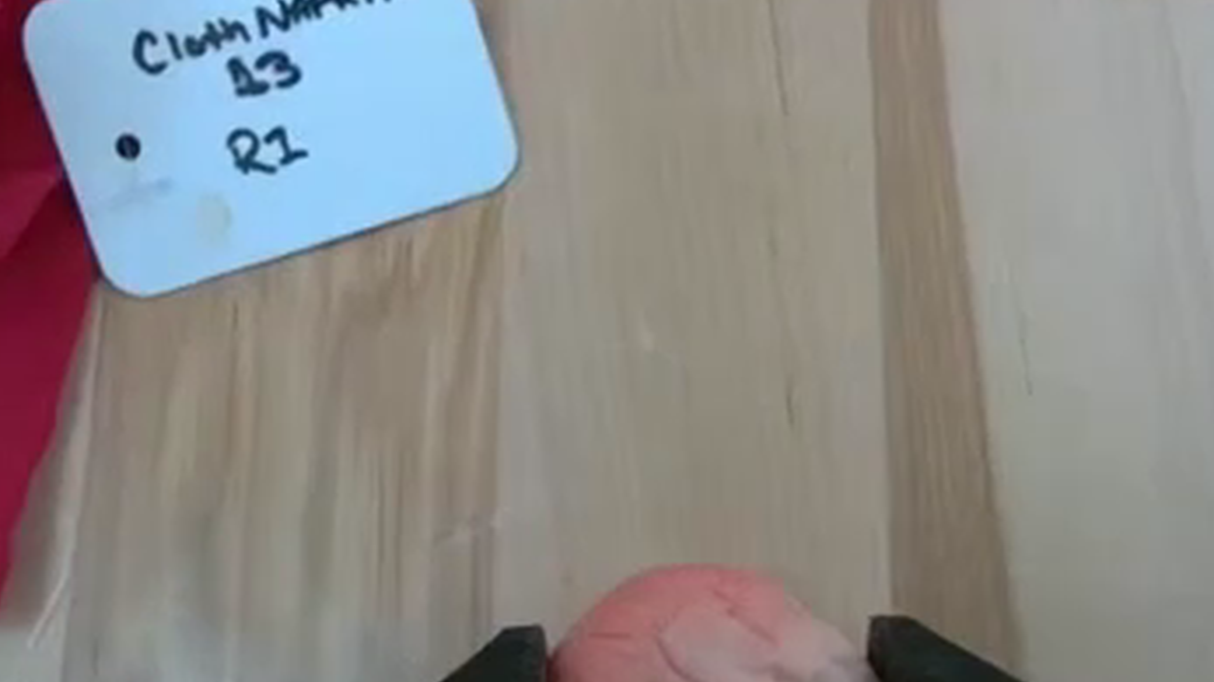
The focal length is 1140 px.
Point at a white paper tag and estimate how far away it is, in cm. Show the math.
Pixel: (264, 75)
Edge pixels: (65, 158), (480, 30)
Size in the image = √((480 - 65)² + (158 - 30)²) = 434 px
Real size ≈ 5.0 cm
Distance from the camera = focal length × real size / size in the image = 1140 × 5.0 / 434 = 13.1 cm
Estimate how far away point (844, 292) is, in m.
0.132
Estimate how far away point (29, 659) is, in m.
0.123
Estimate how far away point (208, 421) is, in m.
0.128
